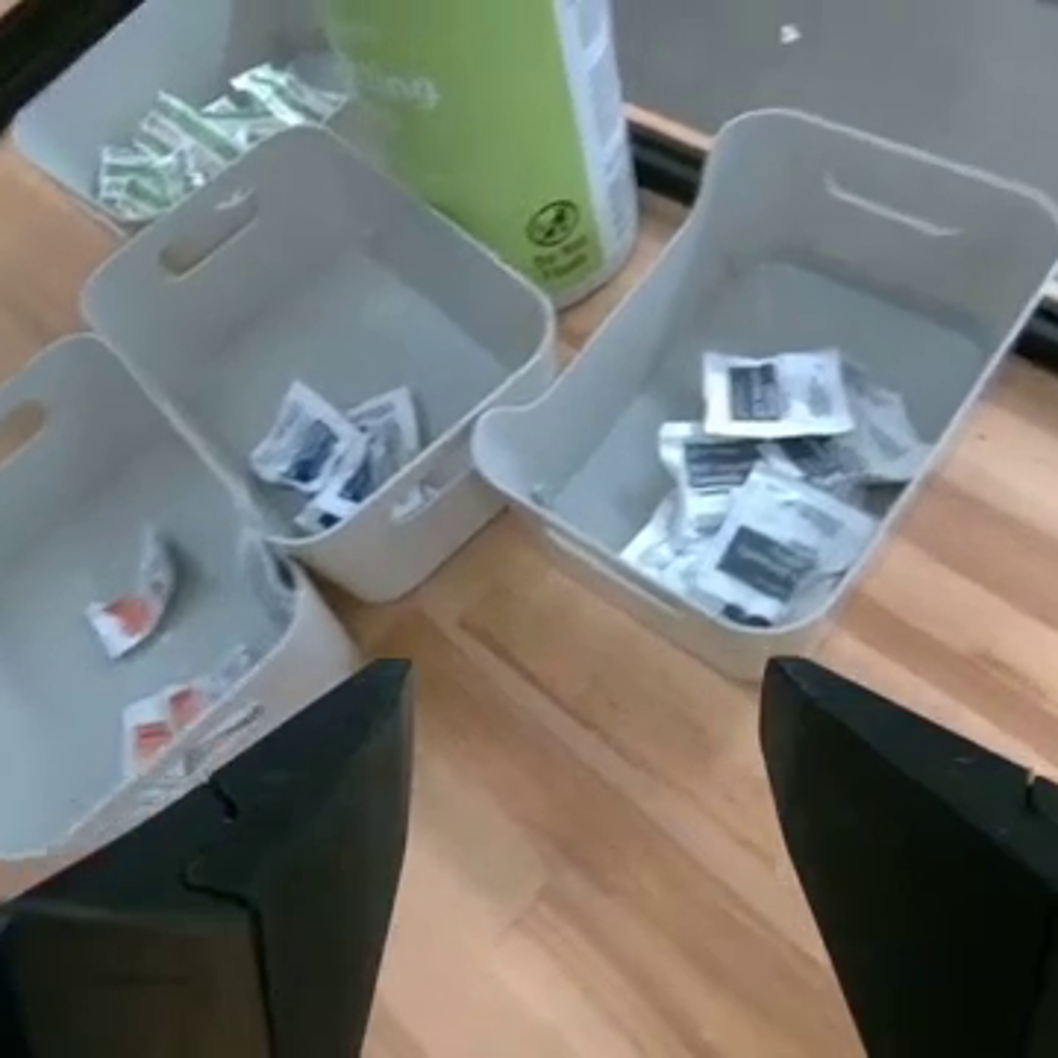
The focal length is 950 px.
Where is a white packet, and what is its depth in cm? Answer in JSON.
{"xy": [777, 395], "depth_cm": 38.7}
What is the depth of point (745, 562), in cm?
35.9
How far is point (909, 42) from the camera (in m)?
1.644
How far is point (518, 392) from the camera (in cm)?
35.1
